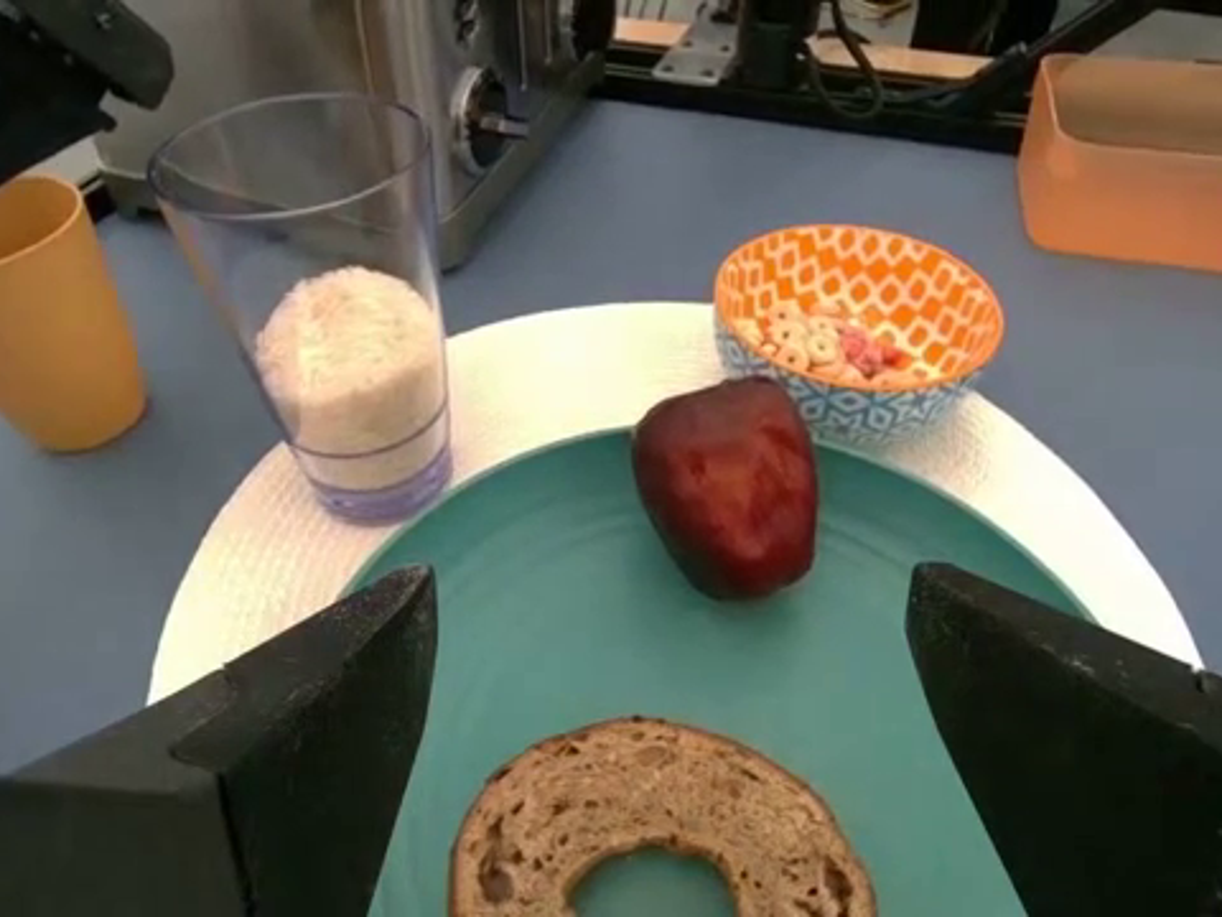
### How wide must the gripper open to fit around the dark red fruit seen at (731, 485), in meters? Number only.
0.057

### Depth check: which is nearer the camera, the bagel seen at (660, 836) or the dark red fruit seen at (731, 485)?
bagel

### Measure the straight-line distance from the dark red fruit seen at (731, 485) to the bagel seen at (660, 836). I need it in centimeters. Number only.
10.7

